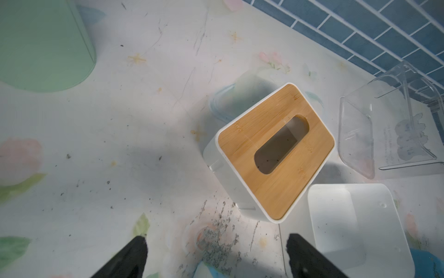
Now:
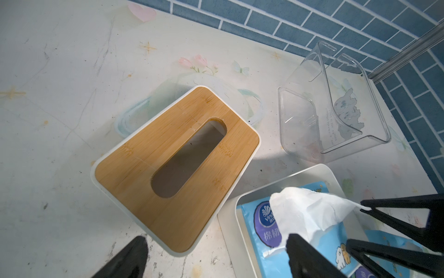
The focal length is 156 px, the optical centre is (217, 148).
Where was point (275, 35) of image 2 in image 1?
[343, 43]
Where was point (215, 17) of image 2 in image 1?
[291, 16]
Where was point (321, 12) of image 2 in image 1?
[401, 29]
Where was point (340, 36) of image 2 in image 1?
[412, 57]
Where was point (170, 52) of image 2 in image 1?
[251, 44]
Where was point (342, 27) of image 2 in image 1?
[417, 48]
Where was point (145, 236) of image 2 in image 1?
[226, 202]
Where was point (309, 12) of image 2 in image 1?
[388, 27]
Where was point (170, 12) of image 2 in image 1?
[251, 4]
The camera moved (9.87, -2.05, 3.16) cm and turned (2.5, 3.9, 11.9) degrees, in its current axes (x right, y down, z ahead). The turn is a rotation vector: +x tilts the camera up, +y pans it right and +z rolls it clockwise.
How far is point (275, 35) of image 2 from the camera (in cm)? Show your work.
Match in image 1: (343, 43)
Lens distortion: small, but non-square pixels can throw off triangulation
Depth by eye ≈ 43.8 cm
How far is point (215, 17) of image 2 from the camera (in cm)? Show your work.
Match in image 1: (291, 16)
Lens distortion: small, but non-square pixels can throw off triangulation
Depth by eye ≈ 38.8 cm
